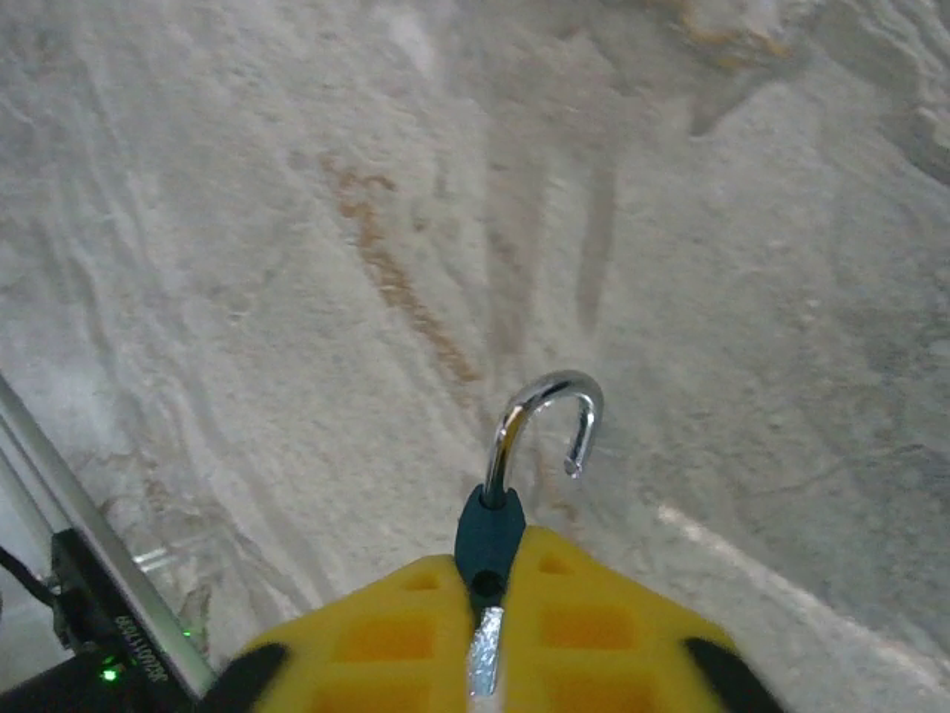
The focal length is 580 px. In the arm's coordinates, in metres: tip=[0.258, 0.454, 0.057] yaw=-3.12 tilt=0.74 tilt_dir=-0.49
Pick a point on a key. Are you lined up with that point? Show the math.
Key: at (486, 536)
Where the gripper would land if it went straight down: (583, 513)
Offset right in the picture: about 0.001 m
Offset up in the picture: about 0.007 m (as if seen from straight overhead; perspective puts the point's pixel below the landing spot)
Picture right, in the arm's axes = (cos(yaw), sin(yaw)) = (cos(-3.12), sin(-3.12)) = (-1.000, -0.022)
Picture up, in the arm's axes = (-sin(yaw), cos(yaw)) = (0.022, -1.000)
Move = offset right * picture right + offset up * picture up = 0.001 * (-1.000, -0.022) + 0.007 * (0.022, -1.000) = (-0.001, -0.007) m
Target = tip + move = (0.258, 0.454) + (-0.001, -0.007) = (0.257, 0.447) m
Length of the move = sqrt((-0.001)^2 + (-0.007)^2) = 0.007 m
Lined up (within 0.02 m)? 0.007 < 0.02, so yes
